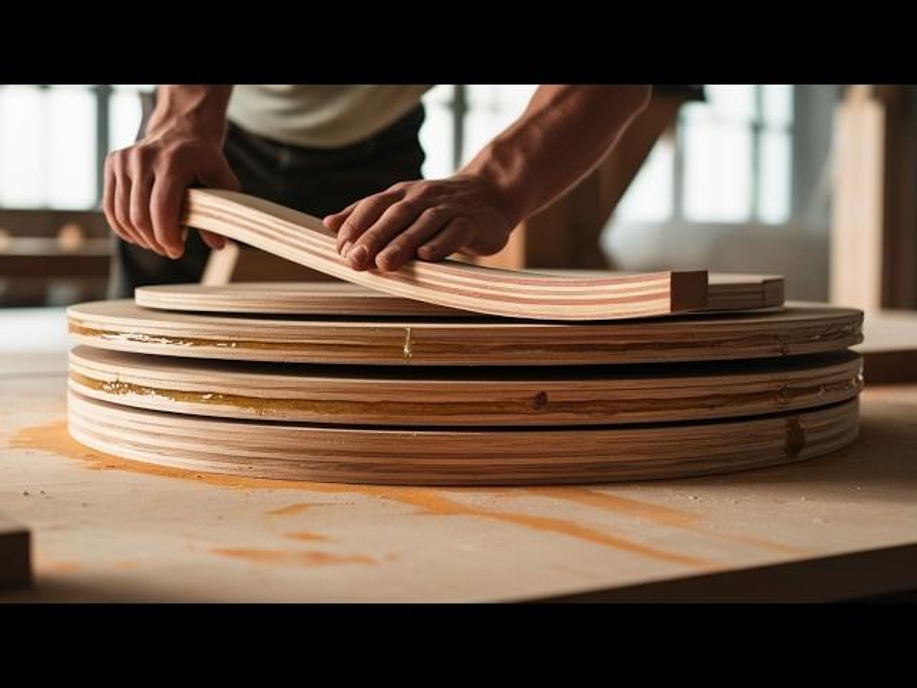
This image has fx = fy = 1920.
What depth does the camera see the stack of round plywood disc near <453, 389> at? No need to be exact.
Approximately 148 centimeters.
What depth does the camera see the dark trousers near <284, 187> at? No need to be exact.
Approximately 263 centimeters.
What depth does the camera see the round wooden disc near <466, 387> at? No need to be exact.
Approximately 148 centimeters.
What depth does the camera see the top wooden disc near <469, 334> at? No need to be exact.
Approximately 149 centimeters.
What depth does the camera see the spot at <318, 244> at? No need to be exact.
Approximately 165 centimeters.
